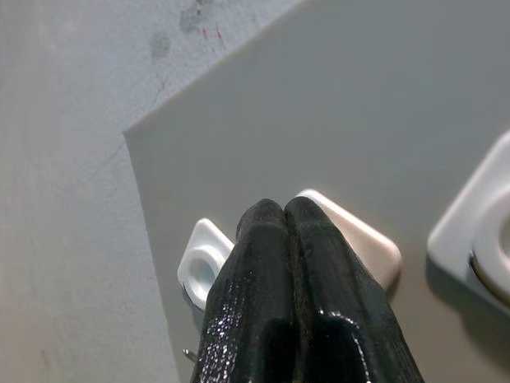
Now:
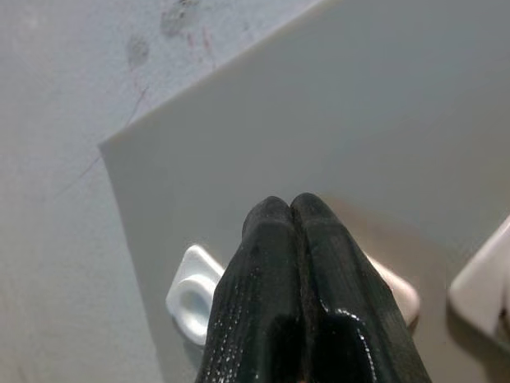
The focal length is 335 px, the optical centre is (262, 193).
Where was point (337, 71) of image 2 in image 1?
[331, 52]
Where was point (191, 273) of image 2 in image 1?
[200, 243]
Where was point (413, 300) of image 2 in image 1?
[395, 256]
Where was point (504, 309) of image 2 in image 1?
[473, 254]
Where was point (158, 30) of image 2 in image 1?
[178, 26]
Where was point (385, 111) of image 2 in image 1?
[372, 85]
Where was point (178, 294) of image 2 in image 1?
[188, 263]
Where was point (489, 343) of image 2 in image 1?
[463, 289]
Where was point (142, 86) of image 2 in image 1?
[163, 77]
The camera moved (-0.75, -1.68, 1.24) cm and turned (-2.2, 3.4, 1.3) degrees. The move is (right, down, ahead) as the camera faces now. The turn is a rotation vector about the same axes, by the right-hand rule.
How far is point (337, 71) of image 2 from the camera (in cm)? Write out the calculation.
Match in image 1: (331, 52)
Lens distortion: small
Corrected for the turn = (331, 52) rotated by (2.2, -3.4, -1.3) degrees = (308, 37)
Parallax in y = 37 − 71 = -34 px
Pixels from centre = 37 − 193 = -156 px
Depth = (focal length × move down − pixels from centre × move ahead) ÷ parallax = (335 × (-1.68) − (-156) × 1.24) ÷ (-34) = (-562.8 − (-193.44)) ÷ (-34) = -369.36 ÷ (-34) = 10.9 cm
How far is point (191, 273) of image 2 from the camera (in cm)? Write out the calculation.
Match in image 1: (200, 243)
Lens distortion: small
Corrected for the turn = (200, 243) rotated by (2.2, -3.4, -1.3) degrees = (181, 232)
Parallax in y = 232 − 273 = -41 px
Pixels from centre = 232 − 193 = 39 px
Depth = (focal length × move down − pixels from centre × move ahead) ÷ parallax = (335 × (-1.68) − 39 × 1.24) ÷ (-41) = (-562.8 − 48.36) ÷ (-41) = -611.16 ÷ (-41) = 14.9 cm
